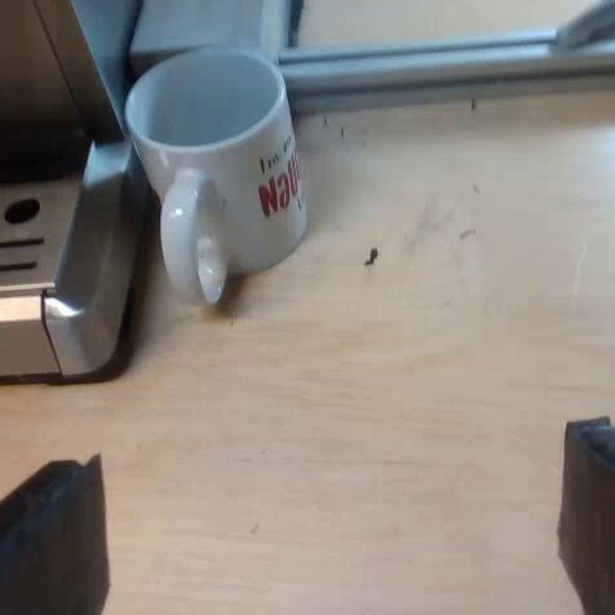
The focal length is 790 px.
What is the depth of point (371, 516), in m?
0.347
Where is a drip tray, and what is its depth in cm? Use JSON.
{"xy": [8, 275], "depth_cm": 38.3}
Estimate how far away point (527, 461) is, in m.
0.353
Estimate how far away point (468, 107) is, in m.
0.507
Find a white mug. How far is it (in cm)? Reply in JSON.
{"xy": [209, 116], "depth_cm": 43.1}
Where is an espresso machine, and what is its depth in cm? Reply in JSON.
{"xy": [17, 185], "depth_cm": 42.5}
